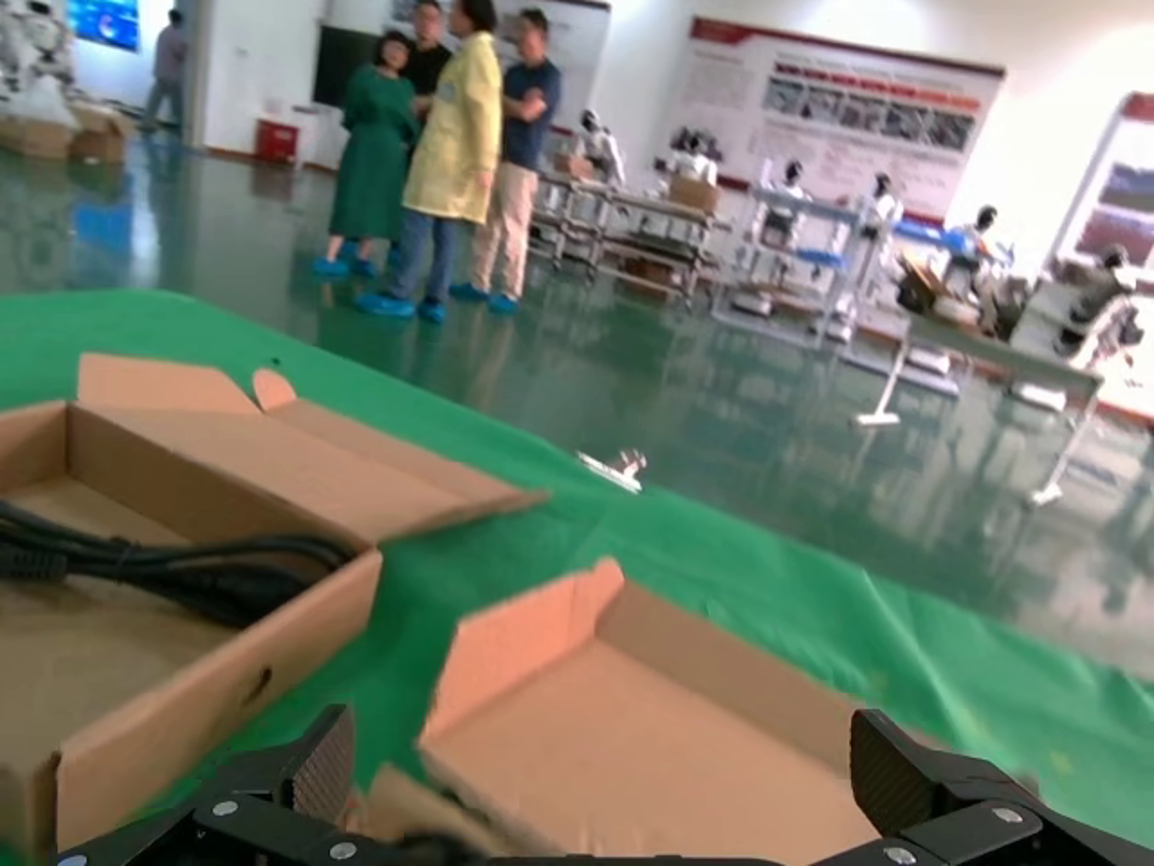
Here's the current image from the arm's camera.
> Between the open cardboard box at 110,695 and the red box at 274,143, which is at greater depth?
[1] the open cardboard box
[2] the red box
2
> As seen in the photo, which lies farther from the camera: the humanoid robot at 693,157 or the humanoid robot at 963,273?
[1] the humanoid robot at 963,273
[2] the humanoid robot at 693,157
2
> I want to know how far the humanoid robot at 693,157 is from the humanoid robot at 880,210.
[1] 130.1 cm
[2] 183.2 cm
1
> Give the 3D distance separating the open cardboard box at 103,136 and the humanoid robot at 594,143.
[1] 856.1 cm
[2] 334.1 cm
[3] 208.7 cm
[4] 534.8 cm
2
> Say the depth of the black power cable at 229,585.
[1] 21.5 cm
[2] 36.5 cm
2
